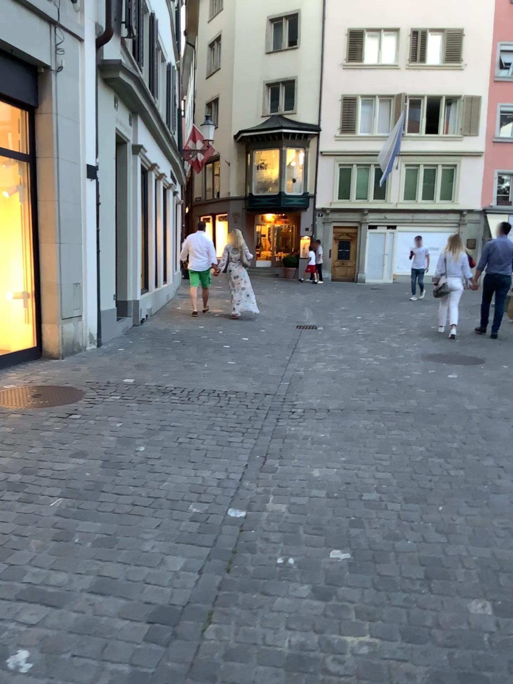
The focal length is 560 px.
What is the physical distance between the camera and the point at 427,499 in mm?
3018

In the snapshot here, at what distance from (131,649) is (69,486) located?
1369 mm

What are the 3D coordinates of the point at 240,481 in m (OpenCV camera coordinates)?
(-0.09, 0.85, 3.29)

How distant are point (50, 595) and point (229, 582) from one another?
690 mm

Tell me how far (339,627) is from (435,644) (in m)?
0.33

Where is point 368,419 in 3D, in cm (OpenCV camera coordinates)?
(89, 66, 442)

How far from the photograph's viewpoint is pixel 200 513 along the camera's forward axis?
2.88 metres

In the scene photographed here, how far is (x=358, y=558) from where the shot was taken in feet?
8.02

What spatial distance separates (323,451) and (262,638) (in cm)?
187

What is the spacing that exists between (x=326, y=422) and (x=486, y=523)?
172cm

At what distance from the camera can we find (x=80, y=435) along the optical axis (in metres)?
3.91

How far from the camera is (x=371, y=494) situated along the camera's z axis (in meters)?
3.10

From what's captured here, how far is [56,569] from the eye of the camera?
2.33 m

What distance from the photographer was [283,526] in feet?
9.05

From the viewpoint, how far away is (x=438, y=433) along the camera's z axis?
4.12 meters

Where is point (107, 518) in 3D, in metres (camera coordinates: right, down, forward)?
(-0.73, 0.90, 2.76)

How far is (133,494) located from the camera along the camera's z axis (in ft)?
9.98
